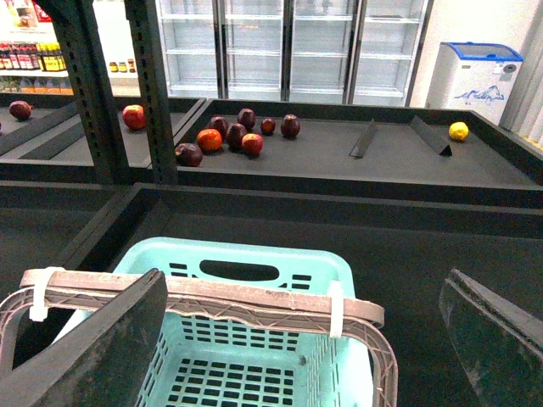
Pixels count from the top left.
(1) is the spot at x=150, y=387 further away than 20 centimetres from cam
Solution: yes
(2) What's the range from the camera to the spot at x=94, y=253?
Solution: It's roughly 64.2 centimetres from the lens.
(3) What's the distance to the basket near x=254, y=254 from the camera position?
Solution: Depth: 43.6 centimetres.
(4) the depth at the spot at x=35, y=121?
Solution: That's 138.2 centimetres.
(5) Estimate the distance between the camera and the spot at x=409, y=124.
Solution: The depth is 147.7 centimetres.
(6) Kindly provide the distance between the spot at x=35, y=121 and the basket near x=254, y=254.
Solution: Approximately 140.4 centimetres.
